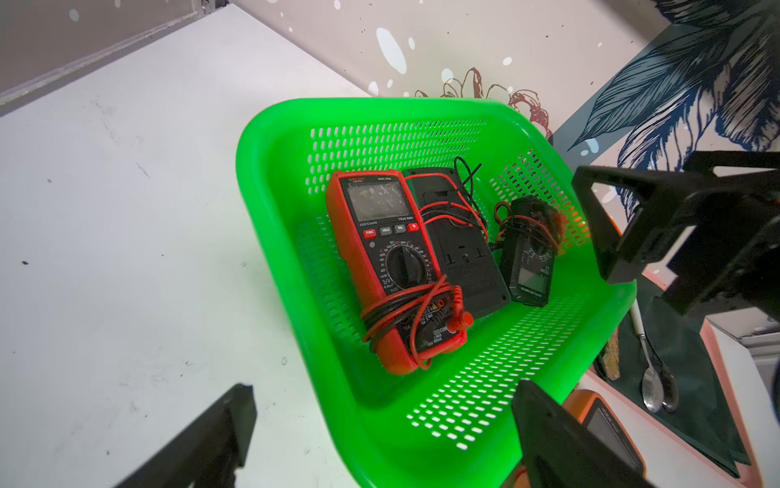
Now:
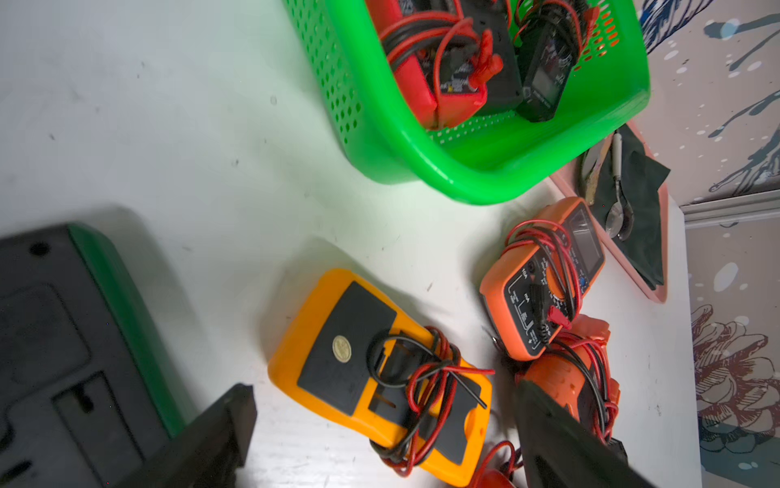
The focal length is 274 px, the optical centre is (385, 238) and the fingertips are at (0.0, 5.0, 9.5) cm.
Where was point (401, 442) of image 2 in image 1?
out of view
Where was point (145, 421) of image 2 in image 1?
out of view
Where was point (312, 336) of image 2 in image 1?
out of view
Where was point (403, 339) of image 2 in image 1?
out of view
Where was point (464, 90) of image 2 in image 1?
[444, 337]
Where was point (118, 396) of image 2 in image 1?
out of view
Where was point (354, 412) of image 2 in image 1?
out of view
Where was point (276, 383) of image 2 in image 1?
out of view
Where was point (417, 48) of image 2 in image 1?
[397, 322]
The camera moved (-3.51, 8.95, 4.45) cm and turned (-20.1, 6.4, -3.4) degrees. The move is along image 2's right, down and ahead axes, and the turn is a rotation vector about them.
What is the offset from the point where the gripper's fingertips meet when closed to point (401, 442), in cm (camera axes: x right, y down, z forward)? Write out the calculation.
In image 1: out of view, so can't triangulate
Depth ≈ 14.5 cm
Right of the camera ≈ 0.9 cm
Down from the camera ≈ 10.1 cm
From the fingertips = (right, down, depth) − fingertips = (0.9, 10.1, 14.5) − (0.0, 5.0, 9.5) = (0.9, 5.1, 5.0) cm
If I closed now, would that point be between the fingertips? no
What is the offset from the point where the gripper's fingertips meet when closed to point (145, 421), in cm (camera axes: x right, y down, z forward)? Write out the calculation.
In image 1: out of view, so can't triangulate
Depth ≈ 10.3 cm
Right of the camera ≈ -9.0 cm
Down from the camera ≈ 6.5 cm
From the fingertips = (right, down, depth) − fingertips = (-9.0, 6.5, 10.3) − (0.0, 5.0, 9.5) = (-9.0, 1.5, 0.8) cm
If I closed now, would that point be between the fingertips? no
